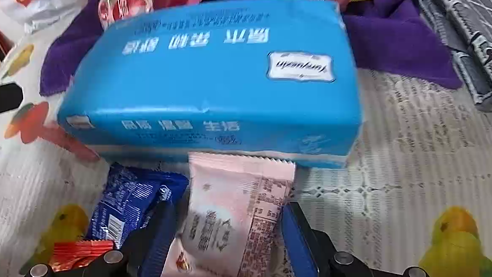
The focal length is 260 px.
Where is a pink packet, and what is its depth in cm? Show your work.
Position in the image: (221, 247)
Endpoints: (186, 216), (273, 236)
Size in the image = √((273 − 186)² + (236 − 216)²) = 89 px
Actual size ≈ 4.1 cm
Depth = focal length × actual size ÷ size in the image = 260 × 4.1 ÷ 89 = 12.0 cm
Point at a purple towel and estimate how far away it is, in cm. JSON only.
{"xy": [390, 39], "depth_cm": 14.1}
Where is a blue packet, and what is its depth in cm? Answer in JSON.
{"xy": [133, 190], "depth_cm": 12.9}
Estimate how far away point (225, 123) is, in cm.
10.4
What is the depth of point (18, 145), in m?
0.202
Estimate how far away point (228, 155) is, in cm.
12.8
